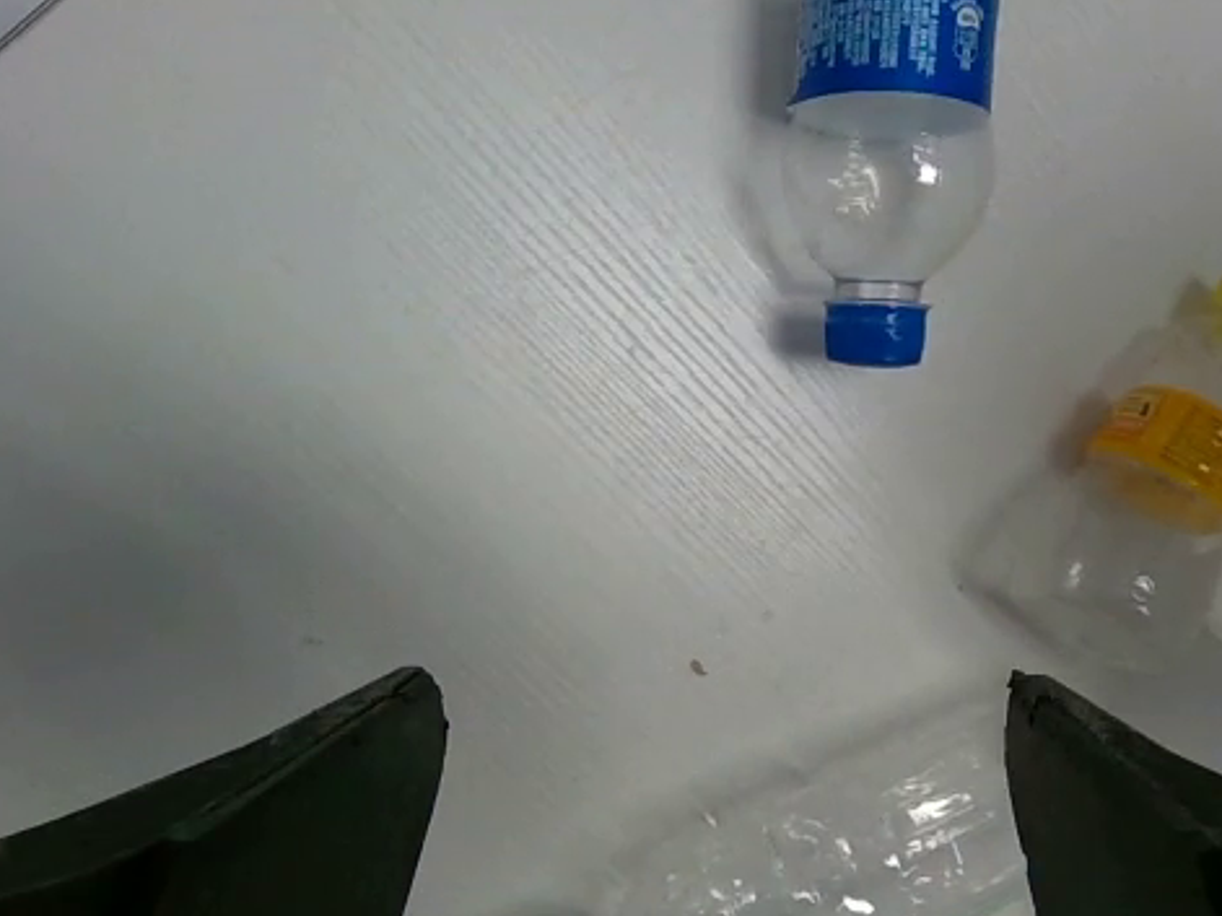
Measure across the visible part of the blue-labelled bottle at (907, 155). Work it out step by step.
Real span ≈ 5.9 cm
Opposite edges: (784, 151), (992, 159)
Span in the image = √((992 - 784)² + (159 - 151)²) = 208 px
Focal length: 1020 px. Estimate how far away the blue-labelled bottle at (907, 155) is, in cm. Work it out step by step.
Depth = focal length × real span / span in the image = 1020 × 5.9 / 208 = 28.9 cm
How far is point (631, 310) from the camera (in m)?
0.31
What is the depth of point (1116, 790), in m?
0.10
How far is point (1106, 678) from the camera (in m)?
0.40
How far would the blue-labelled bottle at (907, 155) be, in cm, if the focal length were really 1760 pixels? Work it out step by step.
Depth = focal length × real span / span in the image = 1760 × 5.9 / 208 = 49.9 cm
